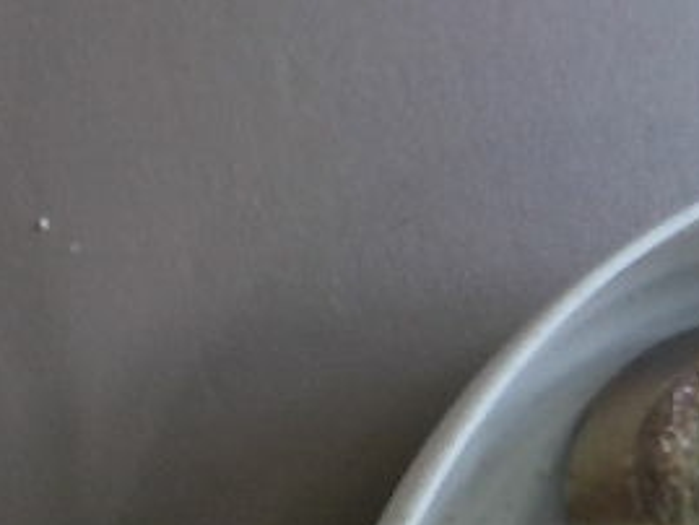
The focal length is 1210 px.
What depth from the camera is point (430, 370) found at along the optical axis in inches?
7.31

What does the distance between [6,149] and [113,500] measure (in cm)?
5.0

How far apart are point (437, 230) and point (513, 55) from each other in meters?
0.031

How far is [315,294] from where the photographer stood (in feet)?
0.586

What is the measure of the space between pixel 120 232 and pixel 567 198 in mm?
74

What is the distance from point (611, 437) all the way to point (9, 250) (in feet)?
0.290

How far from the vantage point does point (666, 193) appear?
20.8 cm

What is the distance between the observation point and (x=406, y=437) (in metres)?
0.183

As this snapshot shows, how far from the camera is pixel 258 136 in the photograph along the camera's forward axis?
0.177 meters

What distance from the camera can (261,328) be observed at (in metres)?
0.174

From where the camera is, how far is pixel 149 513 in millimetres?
165

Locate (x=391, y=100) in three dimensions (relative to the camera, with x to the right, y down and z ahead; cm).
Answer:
(0.6, -2.5, 18.7)

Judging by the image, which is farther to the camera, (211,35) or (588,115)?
(588,115)

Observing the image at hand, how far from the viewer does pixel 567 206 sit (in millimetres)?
199

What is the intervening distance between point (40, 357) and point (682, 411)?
88 millimetres

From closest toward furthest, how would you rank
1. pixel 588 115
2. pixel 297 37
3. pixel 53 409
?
1. pixel 53 409
2. pixel 297 37
3. pixel 588 115

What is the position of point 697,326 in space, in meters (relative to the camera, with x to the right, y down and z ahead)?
(0.053, 0.010, 0.196)

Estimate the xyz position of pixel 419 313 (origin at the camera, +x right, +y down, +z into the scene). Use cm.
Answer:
(1.0, 0.8, 18.6)

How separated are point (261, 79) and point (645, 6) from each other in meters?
0.071

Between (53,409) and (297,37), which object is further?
(297,37)

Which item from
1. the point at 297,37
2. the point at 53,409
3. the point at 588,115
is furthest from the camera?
the point at 588,115

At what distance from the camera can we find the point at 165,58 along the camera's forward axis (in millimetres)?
172

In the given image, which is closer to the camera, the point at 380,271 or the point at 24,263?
the point at 24,263
